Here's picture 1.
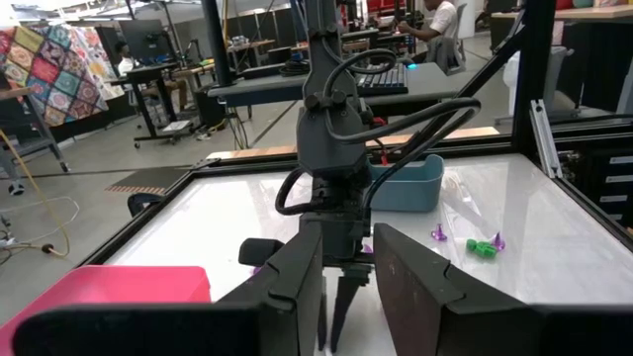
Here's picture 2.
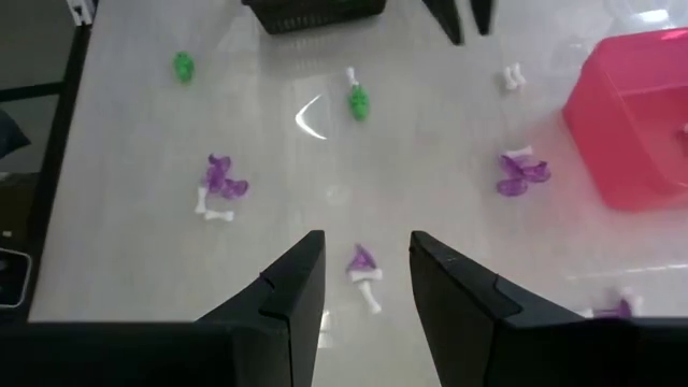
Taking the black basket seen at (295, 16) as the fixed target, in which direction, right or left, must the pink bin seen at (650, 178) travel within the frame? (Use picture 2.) left
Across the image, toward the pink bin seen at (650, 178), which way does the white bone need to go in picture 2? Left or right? right
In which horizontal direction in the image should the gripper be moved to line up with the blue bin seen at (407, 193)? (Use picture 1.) right
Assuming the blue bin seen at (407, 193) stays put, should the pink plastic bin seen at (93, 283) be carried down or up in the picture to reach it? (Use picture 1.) up
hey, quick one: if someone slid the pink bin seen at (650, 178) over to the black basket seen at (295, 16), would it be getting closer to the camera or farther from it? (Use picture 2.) farther
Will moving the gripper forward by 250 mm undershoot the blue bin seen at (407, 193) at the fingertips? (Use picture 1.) Yes.
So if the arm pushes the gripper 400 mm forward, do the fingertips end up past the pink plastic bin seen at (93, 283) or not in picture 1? Yes.
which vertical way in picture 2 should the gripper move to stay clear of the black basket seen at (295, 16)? down
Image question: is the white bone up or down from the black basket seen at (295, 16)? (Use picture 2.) down
